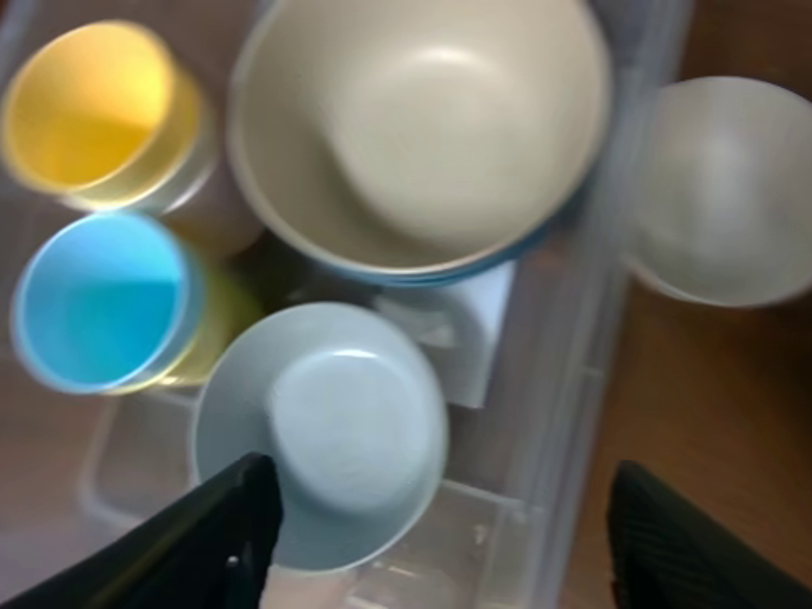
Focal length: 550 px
Which way should the gripper move sideways to line up with the container at (x=41, y=467), left or right?
Answer:
Left
Looking at this image, is the yellow cup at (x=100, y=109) to the left of the gripper? (Y/N)
Answer:
Y
If the camera-carrying gripper advances 240 mm, do the fingertips stop short of the point even with the yellow cup? (Y/N)
Answer:
N
Is the yellow cup down or up from the container at (x=41, y=467) as it appears in the image?
Answer:
Up
